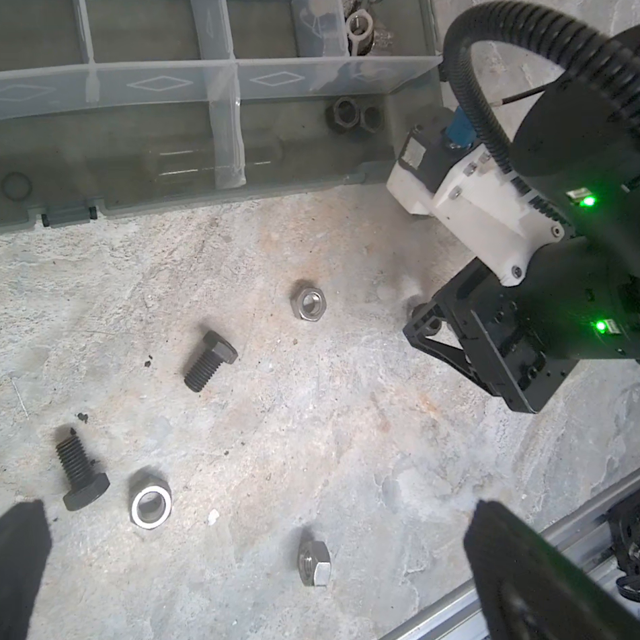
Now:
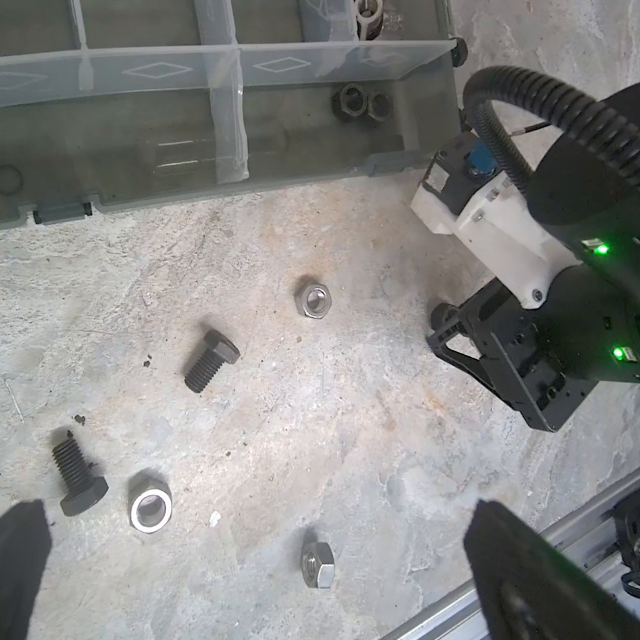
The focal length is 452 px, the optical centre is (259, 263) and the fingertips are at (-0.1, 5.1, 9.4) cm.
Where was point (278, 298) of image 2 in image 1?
[275, 302]
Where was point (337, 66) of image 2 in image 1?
[330, 80]
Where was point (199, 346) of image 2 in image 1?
[199, 347]
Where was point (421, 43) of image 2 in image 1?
[409, 58]
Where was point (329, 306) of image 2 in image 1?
[324, 310]
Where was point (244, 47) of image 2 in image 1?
[241, 62]
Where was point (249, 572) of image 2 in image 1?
[246, 571]
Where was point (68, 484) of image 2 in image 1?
[70, 479]
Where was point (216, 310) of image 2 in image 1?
[214, 312]
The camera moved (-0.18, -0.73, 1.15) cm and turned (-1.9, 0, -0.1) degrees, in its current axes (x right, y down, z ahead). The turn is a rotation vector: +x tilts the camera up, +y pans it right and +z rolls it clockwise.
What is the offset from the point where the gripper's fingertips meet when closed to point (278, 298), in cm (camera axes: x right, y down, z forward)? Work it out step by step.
Match in image 1: (275, 302)
Lens distortion: small, but non-square pixels can throw off triangulation
Depth ≈ 30.0 cm
Right of the camera = (x - centre x) * depth / focal length = (278 - 259) * 30.0 / 452 = 1.3 cm
Down from the camera = (y - centre y) * depth / focal length = (298 - 263) * 30.0 / 452 = 2.3 cm
From the fingertips = (right, down, depth) - fingertips = (1.3, 2.3, 30.0) - (-0.1, 5.1, 9.4) = (1.4, -2.8, 20.6) cm
If I closed now, would that point be between the fingertips? no
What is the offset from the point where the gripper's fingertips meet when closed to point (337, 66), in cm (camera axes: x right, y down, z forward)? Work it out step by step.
Match in image 1: (330, 80)
Lens distortion: small
With the camera's turn undone = (330, 80) rotated by (1.9, 0, 0.1) degrees = (331, 62)
Disparity in x = 331 - 337 = -6 px, too small to triangulate
Depth ≈ 28.3 cm
Right of the camera ≈ 4.8 cm
Down from the camera ≈ -11.6 cm
From the fingertips = (right, down, depth) - fingertips = (4.8, -11.6, 28.3) - (-0.1, 5.1, 9.4) = (4.9, -16.7, 18.9) cm
If I closed now, would that point be between the fingertips? no
